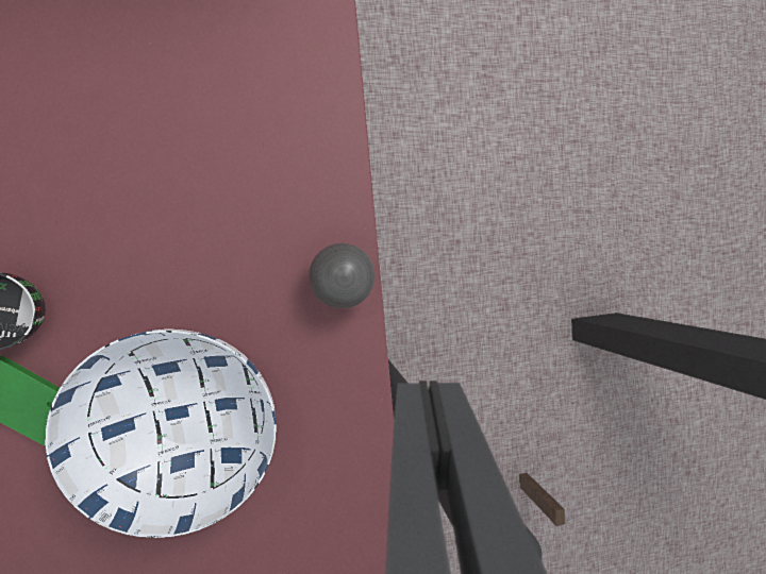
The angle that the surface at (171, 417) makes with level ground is 0 deg.
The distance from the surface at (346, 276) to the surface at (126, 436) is 29.3 centimetres.
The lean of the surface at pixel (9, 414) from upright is 90 deg.
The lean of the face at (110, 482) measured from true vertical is 35 deg.
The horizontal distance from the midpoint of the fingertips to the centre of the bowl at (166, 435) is 20.9 centimetres.
